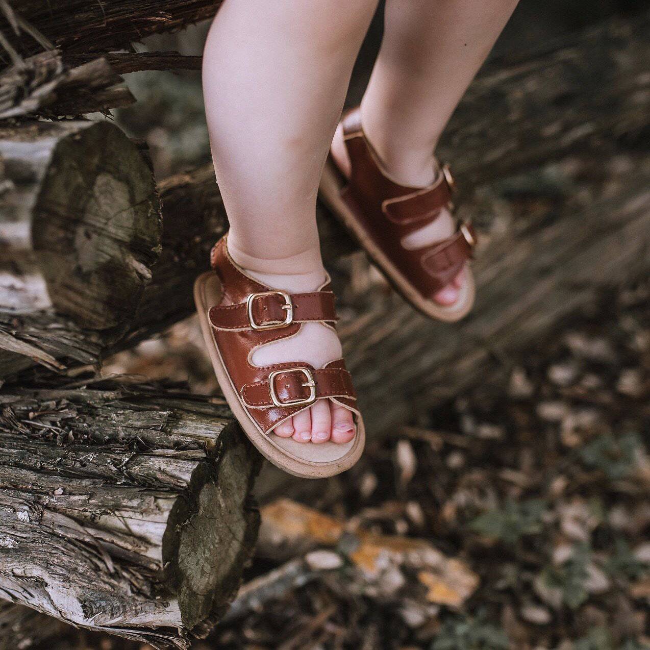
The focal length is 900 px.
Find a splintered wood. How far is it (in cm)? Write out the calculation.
Location: (364, 555)
Endpoints: (263, 522), (475, 589)
Span in pixels = sqrt((475 - 263)^2 + (589 - 522)^2) = 222 px
Physical span: about 14.8 cm
Depth = focal length * physical span / span in pixels = 900 * 14.8 / 222 = 60.0 cm
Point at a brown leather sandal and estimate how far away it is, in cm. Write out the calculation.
Location: (278, 382)
Endpoints: (211, 249), (331, 474)
Span in pixels = sqrt((331 - 211)^2 + (474 - 249)^2) = 255 px
Physical span: about 13.2 cm
Depth = focal length * physical span / span in pixels = 900 * 13.2 / 255 = 46.6 cm
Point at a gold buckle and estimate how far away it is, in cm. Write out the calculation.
Location: (273, 322)
Endpoints: (246, 310), (292, 311)
Span in pixels = sqrt((292 - 246)^2 + (311 - 310)^2) = 46 px
Physical span: about 2.4 cm
Depth = focal length * physical span / span in pixels = 900 * 2.4 / 46 = 47.0 cm
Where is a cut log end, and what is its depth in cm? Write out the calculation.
Location: (211, 534)
Endpoints: (192, 633), (234, 425)
Span in pixels = sqrt((234 - 192)^2 + (633 - 425)^2) = 212 px
Physical span: about 10.2 cm
Depth = focal length * physical span / span in pixels = 900 * 10.2 / 212 = 43.3 cm
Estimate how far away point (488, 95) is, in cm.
66.2
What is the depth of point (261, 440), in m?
0.453
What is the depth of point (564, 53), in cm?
70.7
